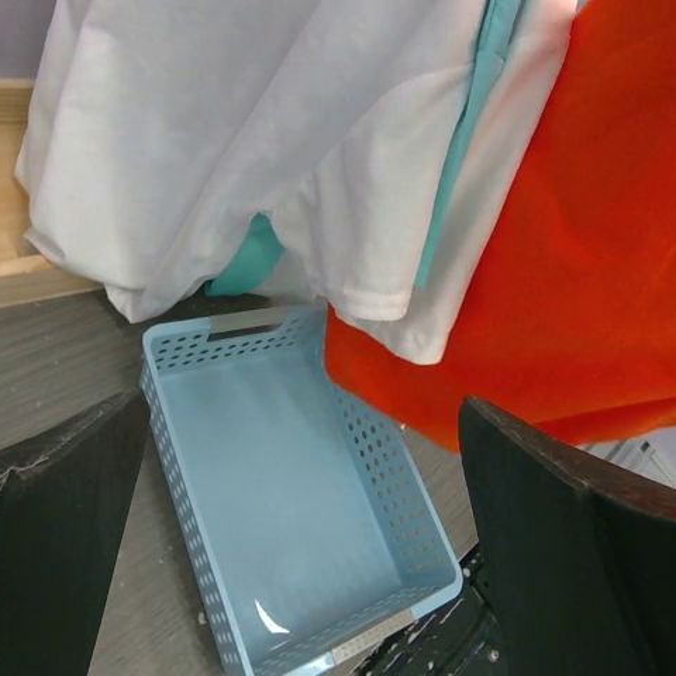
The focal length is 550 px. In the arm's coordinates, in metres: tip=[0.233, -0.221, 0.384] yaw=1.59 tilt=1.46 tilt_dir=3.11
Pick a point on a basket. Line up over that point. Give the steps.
Basket: pixel (320, 552)
Going straight down, the gripper lands at: (118, 592)
Error right in the picture ≈ 0.176 m
Error up in the picture ≈ 0.046 m
Picture right, in the arm's axes = (cos(yaw), sin(yaw)) = (cos(1.59), sin(1.59)) = (-0.019, 1.000)
Picture up, in the arm's axes = (-sin(yaw), cos(yaw)) = (-1.000, -0.019)
Move = error right × picture right + error up × picture up = 0.176 × (-0.019, 1.000) + 0.046 × (-1.000, -0.019) = (-0.049, 0.175) m
New position = tip + move = (0.233, -0.221) + (-0.049, 0.175) = (0.184, -0.046) m
Distance to move = √((-0.049)² + 0.175²) = 0.182 m
Lined up before the move (within 0.02 m)? 0.182 ≥ 0.02, so no
